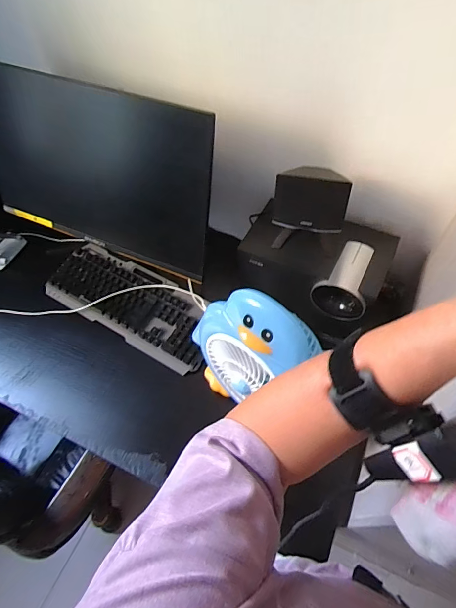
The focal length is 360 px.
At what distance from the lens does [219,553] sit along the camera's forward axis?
21.6 centimetres

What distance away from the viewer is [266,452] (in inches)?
10.81

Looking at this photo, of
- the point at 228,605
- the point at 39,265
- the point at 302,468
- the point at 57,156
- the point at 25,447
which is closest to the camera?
the point at 228,605

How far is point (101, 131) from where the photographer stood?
128.4 centimetres

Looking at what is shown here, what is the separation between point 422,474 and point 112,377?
63.4 cm

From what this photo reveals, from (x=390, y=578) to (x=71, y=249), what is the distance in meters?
1.222

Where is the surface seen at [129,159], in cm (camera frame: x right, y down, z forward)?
(-36.9, -54.4, 135.6)

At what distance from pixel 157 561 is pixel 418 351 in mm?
195

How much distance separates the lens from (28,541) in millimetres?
672

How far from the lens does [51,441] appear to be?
37.17 inches

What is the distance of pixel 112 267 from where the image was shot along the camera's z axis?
0.889 m

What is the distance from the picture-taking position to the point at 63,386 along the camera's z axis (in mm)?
748

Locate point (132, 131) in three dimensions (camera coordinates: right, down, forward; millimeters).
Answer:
(-347, -629, 1315)

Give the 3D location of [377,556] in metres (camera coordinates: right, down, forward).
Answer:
(0.405, 0.686, 0.979)

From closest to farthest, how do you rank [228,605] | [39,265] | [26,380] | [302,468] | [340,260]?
[228,605] → [302,468] → [340,260] → [26,380] → [39,265]

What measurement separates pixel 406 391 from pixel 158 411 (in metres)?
0.615

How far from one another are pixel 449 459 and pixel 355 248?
20.16 inches

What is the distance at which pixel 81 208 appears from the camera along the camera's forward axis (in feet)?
4.310

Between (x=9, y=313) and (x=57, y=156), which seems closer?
(x=9, y=313)

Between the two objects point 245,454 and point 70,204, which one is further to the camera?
point 70,204

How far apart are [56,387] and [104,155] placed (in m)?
0.931

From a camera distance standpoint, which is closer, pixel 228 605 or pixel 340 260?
pixel 228 605

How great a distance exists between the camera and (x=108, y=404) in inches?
28.61
